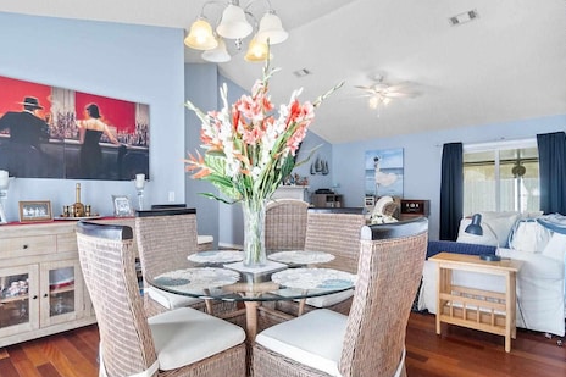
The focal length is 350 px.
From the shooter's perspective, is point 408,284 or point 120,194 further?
point 120,194

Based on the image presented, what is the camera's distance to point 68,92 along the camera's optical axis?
2951 mm

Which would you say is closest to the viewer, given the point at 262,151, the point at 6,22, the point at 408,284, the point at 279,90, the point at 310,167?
the point at 408,284

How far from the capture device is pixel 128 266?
108 centimetres

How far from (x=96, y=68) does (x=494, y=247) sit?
389 centimetres

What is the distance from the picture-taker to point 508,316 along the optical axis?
2540mm

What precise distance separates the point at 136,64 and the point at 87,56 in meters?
0.46

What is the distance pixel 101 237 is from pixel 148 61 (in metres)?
2.88

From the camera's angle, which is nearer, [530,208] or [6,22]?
[6,22]

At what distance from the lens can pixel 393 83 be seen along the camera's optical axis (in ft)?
18.0

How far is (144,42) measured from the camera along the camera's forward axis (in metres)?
3.46

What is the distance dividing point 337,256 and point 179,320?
99 cm

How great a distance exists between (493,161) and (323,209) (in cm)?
538

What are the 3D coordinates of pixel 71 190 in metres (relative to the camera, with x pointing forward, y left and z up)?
(2.94, 1.85, -0.02)

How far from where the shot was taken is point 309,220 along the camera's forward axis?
2362 millimetres

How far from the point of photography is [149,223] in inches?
80.6

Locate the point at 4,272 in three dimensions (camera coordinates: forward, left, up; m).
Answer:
(2.22, 1.88, -0.57)

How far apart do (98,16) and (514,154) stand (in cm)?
646

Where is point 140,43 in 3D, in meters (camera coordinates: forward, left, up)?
(3.43, 1.41, 1.43)

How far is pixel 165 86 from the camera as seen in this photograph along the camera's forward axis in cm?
361

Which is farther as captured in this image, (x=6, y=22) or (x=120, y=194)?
(x=120, y=194)

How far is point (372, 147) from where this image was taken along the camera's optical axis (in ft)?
25.0

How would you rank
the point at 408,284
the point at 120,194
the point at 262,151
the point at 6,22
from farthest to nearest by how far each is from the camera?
the point at 120,194
the point at 6,22
the point at 262,151
the point at 408,284
